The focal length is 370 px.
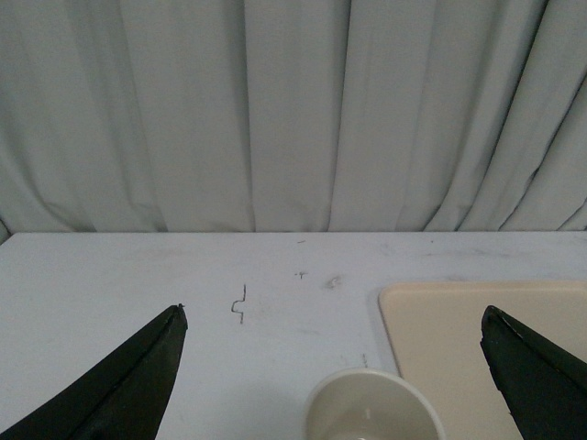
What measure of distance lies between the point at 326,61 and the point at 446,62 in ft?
0.498

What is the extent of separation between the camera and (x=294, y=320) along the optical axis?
0.442 meters

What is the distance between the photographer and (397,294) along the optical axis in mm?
481

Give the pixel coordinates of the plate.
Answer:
(450, 339)

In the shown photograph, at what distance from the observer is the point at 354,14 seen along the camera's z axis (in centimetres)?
39.8

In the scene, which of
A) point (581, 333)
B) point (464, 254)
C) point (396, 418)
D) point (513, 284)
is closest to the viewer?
point (396, 418)

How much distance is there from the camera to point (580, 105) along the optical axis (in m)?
0.474

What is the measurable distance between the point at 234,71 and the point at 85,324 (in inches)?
13.83

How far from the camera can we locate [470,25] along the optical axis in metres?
0.426

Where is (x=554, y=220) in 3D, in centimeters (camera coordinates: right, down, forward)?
(43.7, -0.8, 60.6)

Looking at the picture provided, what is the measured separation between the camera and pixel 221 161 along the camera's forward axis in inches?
20.02

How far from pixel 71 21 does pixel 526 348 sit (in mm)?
500

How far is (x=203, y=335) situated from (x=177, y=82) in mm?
301

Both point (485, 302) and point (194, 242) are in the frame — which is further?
point (194, 242)

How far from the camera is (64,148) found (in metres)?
0.489

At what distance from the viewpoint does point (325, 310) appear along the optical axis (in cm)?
45.6

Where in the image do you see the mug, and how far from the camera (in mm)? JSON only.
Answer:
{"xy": [371, 408], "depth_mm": 303}

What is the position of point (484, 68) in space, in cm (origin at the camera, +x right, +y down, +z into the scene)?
(23.9, -19.6, 45.2)

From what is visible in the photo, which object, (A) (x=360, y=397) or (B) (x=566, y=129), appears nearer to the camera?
(A) (x=360, y=397)
